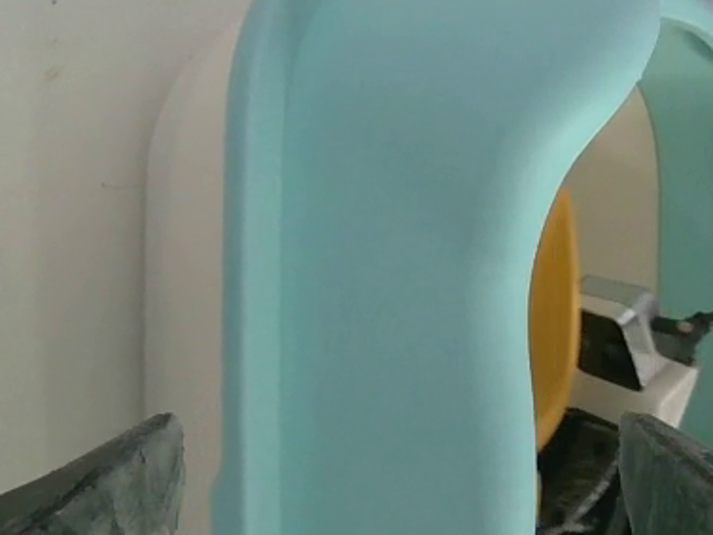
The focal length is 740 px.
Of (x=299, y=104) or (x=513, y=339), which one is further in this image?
(x=299, y=104)

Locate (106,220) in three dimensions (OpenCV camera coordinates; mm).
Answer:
(-87, -16, 268)

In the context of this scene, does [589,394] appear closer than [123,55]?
No

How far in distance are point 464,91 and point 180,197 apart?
11.5cm

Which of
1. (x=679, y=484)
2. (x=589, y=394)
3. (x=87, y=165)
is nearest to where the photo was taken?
(x=679, y=484)

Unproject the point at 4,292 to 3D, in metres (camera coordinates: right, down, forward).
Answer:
(-0.111, 0.008, 0.241)

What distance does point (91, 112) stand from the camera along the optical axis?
26.4 centimetres

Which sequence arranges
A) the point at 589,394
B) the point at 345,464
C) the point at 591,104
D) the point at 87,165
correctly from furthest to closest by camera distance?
1. the point at 589,394
2. the point at 87,165
3. the point at 345,464
4. the point at 591,104

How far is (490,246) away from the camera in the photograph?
0.182 m

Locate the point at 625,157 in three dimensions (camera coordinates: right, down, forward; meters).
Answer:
(0.163, -0.066, 0.442)

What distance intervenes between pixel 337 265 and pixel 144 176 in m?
0.109

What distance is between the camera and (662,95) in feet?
1.305

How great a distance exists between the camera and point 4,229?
0.242m

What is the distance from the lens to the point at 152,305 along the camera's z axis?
279mm

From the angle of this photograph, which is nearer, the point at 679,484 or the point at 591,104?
the point at 679,484

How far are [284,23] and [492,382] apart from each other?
0.377 ft

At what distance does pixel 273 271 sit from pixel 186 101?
0.103 meters

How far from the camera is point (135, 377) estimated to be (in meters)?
0.275

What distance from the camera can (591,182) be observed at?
1.511 ft

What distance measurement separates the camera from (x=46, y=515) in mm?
94

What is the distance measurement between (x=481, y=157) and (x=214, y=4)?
16.4cm

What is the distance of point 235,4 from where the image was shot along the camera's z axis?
31.1 cm

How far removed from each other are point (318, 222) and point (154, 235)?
95mm
